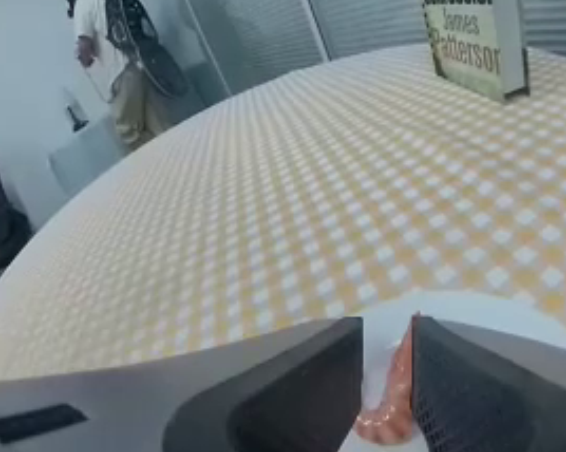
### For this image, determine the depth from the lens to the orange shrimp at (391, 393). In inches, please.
About 5.3 inches

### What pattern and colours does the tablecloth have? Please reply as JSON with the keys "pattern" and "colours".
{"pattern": "checked", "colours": ["yellow", "white"]}

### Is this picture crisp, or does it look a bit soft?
It looks a bit soft, with little fine detail in the background.

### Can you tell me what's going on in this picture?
A gripper's dark jaws are positioned around a pinkish-orange, shrimp-like item over a white plate on a checked tablecloth, with a James Patterson book standing on the table and a person in the background.

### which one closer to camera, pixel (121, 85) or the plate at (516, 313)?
The plate at (516, 313)

